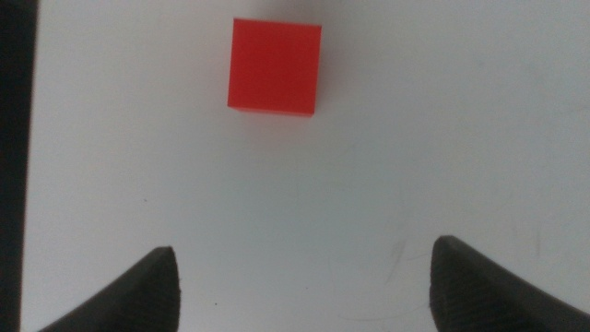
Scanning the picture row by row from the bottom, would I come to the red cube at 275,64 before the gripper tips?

no

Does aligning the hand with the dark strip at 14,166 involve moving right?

no

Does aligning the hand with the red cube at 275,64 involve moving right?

no

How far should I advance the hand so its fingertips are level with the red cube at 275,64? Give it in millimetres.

132

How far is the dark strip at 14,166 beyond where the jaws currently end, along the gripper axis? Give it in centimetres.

16.8

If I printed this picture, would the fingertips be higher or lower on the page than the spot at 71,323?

higher

